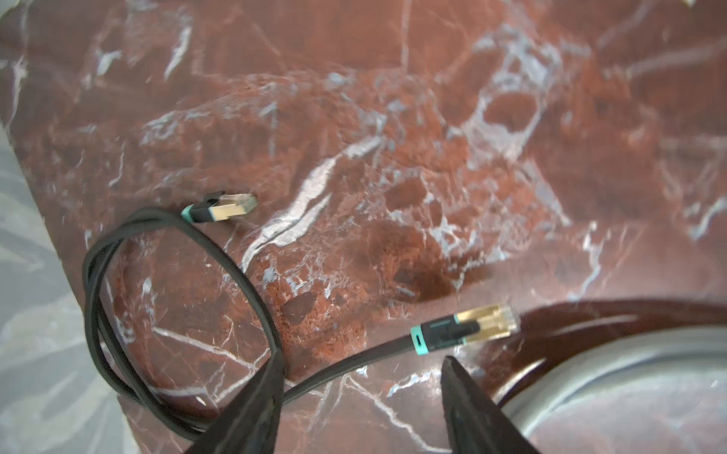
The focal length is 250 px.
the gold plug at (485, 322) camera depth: 4.1 in
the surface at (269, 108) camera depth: 5.4 in
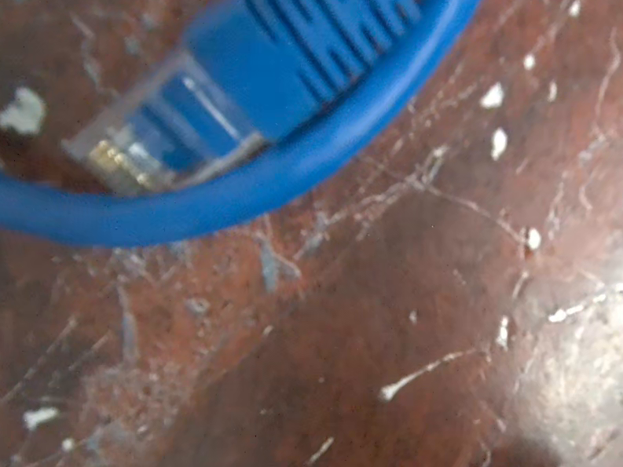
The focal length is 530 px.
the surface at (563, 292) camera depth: 3.1 in
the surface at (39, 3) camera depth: 3.3 in
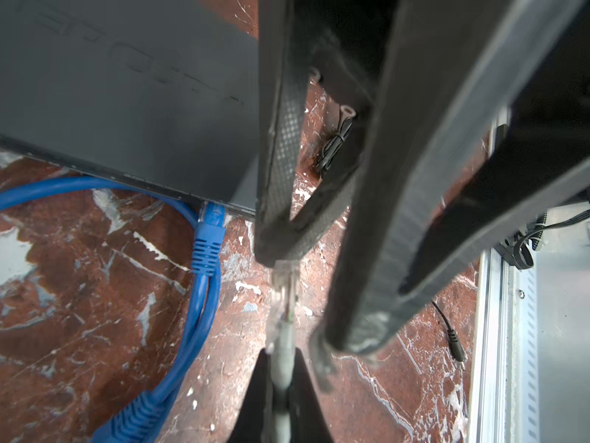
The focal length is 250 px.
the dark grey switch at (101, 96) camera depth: 4.0 in
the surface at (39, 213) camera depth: 4.0 in
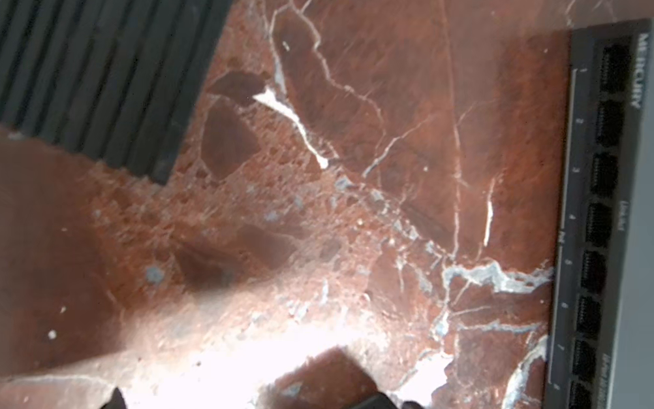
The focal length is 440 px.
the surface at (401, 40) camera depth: 4.8 in
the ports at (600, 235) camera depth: 6.0 in
